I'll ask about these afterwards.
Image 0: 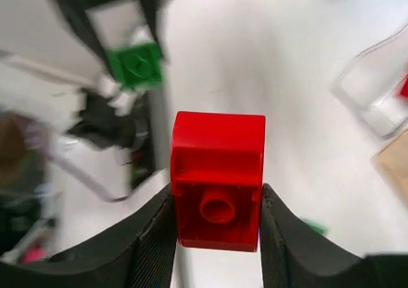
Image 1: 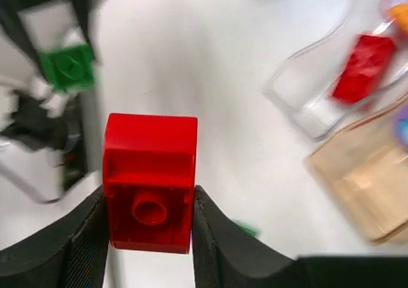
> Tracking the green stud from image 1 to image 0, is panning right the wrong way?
No
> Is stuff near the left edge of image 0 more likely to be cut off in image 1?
Yes
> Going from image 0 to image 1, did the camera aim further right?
Yes
